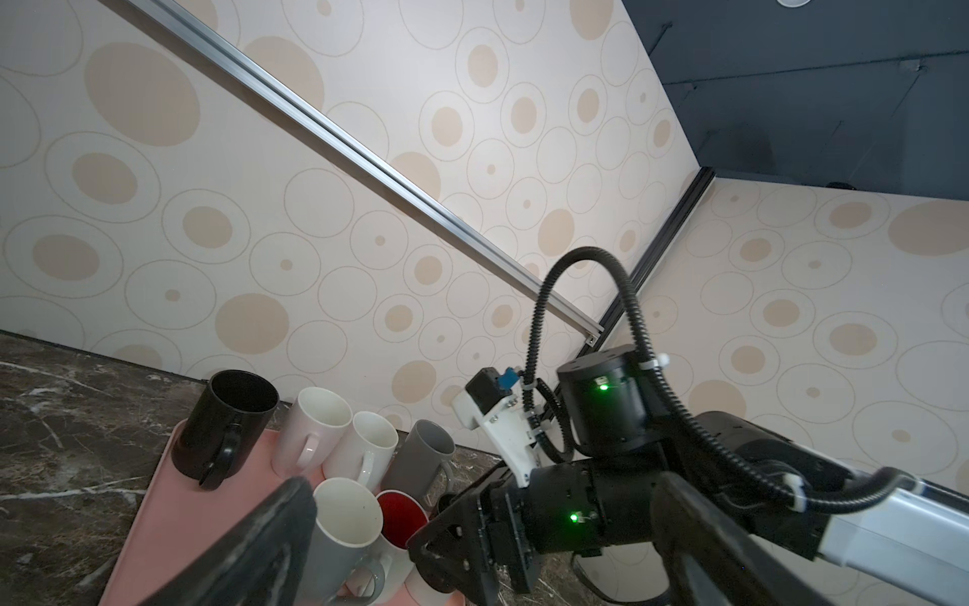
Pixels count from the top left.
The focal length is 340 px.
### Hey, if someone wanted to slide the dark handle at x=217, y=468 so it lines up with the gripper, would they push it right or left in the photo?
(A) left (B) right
B

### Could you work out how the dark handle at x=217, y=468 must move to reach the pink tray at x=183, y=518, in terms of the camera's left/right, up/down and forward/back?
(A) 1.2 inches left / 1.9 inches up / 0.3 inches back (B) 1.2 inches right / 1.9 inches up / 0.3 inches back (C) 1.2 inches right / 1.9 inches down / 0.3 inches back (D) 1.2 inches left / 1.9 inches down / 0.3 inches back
D

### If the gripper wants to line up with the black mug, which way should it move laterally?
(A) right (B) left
B

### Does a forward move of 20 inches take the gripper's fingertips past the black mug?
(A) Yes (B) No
A

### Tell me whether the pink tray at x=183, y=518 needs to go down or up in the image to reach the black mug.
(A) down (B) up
B

